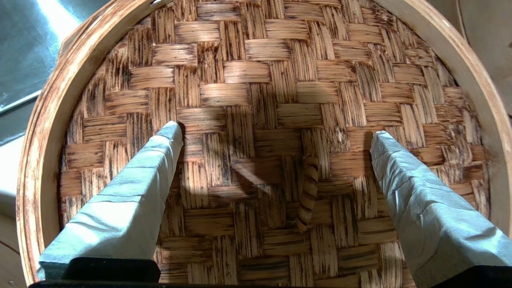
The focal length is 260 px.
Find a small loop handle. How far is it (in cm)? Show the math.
Pixel: (308, 192)
Edges: (303, 231), (313, 156)
Size in the image = √((313 - 303)² + (231 - 156)²) = 76 px
Real size ≈ 3.9 cm
Distance = focal length · real size / size in the image = 260 · 3.9 / 76 = 13.3 cm
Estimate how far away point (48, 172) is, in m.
0.125
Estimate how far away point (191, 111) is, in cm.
13.4
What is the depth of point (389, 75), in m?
0.153
